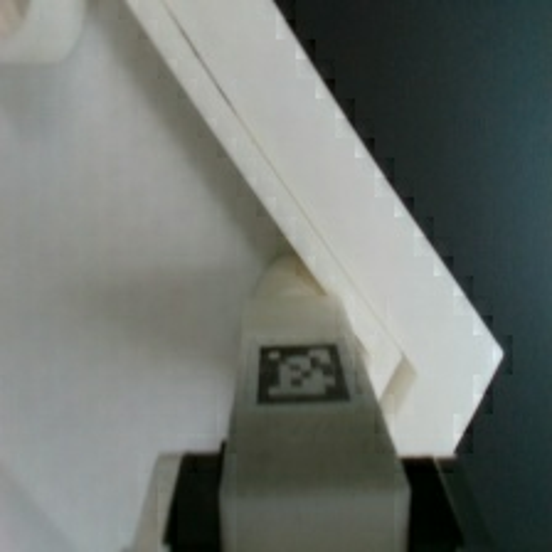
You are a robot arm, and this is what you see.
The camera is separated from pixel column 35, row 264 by 6.0 in.
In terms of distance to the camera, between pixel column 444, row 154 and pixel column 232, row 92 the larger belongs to pixel column 444, row 154.
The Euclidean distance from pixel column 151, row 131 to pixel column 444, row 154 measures 4.3 in.
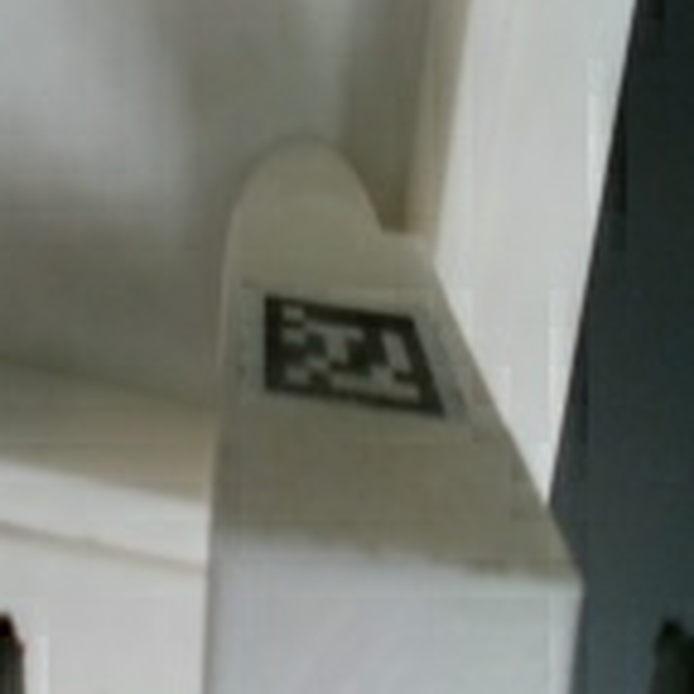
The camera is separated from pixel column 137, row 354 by 6.1 in.
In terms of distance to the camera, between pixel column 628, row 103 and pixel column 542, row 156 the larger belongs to pixel column 628, row 103.
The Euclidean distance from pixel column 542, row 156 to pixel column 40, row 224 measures 3.8 in.
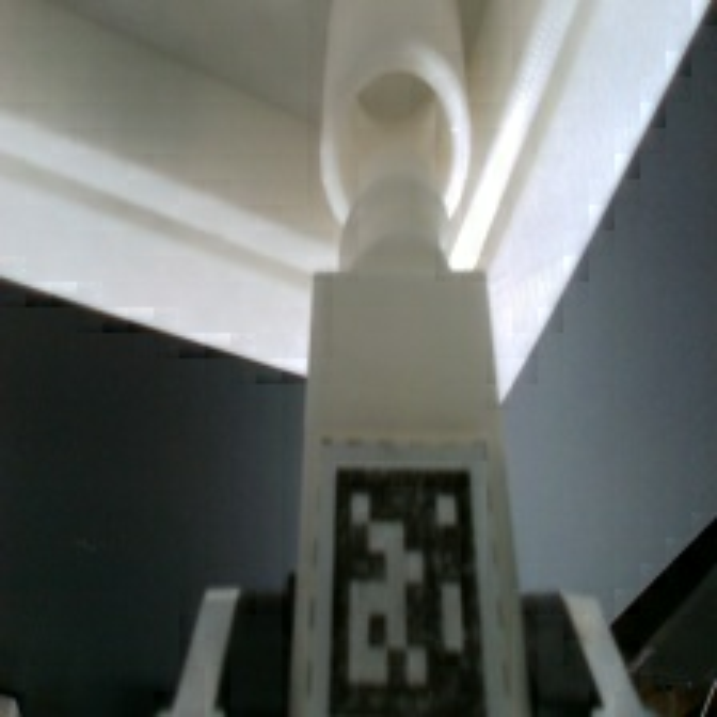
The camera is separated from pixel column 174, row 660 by 12.4 in.
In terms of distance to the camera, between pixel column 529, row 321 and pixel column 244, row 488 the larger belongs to pixel column 244, row 488.
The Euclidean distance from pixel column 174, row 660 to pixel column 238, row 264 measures 9.5 in.
